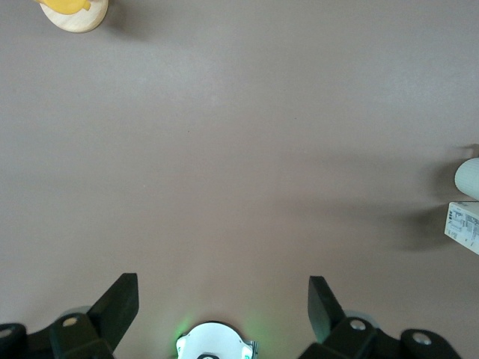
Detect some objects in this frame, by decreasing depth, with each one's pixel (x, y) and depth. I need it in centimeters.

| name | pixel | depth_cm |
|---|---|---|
| white box | [462, 219] | 55.0 |
| round wooden base | [83, 21] | 52.9 |

